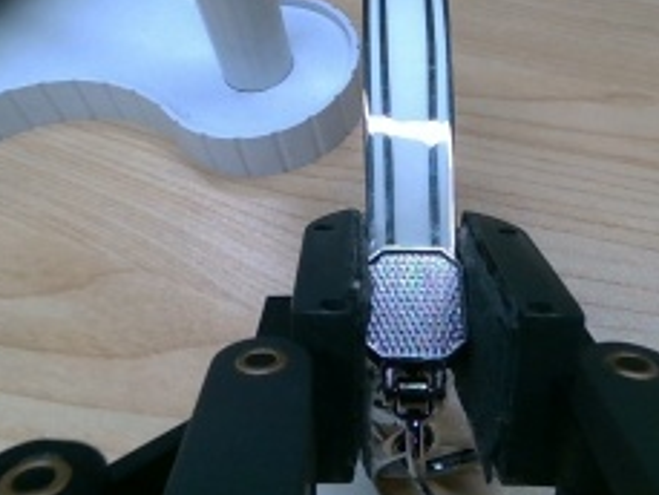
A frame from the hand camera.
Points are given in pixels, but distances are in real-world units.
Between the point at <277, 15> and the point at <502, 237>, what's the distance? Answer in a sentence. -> Measured in 3D, the distance from the point at <277, 15> to the point at <502, 237> is 9.8 centimetres.
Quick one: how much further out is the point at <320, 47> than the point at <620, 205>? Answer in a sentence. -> How much farther the point at <320, 47> is than the point at <620, 205> from the camera: 2.6 centimetres.
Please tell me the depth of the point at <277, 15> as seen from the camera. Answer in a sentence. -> The point at <277, 15> appears at a camera distance of 16.2 centimetres.
